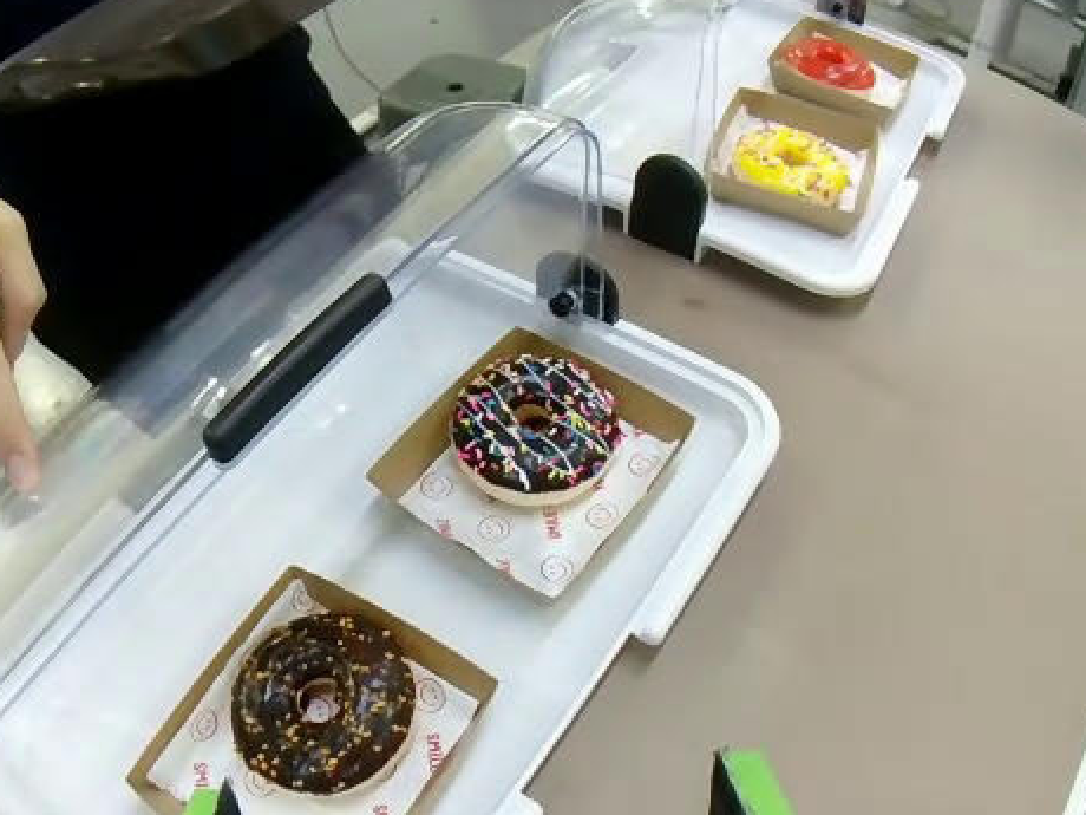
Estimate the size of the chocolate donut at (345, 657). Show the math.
True size ≈ 8.7 cm
Edge pixels: (323, 615), (323, 792)
Apparent size = 792 - 615 = 177 px
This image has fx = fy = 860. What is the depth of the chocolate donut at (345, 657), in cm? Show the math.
Distance = focal length × true size / apparent size = 860 × 8.7 / 177 = 42.3 cm
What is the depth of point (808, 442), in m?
0.498
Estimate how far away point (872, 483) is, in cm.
48.1
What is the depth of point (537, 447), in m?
0.457
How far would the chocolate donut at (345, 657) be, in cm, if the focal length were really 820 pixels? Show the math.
Distance = focal length × true size / apparent size = 820 × 8.7 / 177 = 40.3 cm
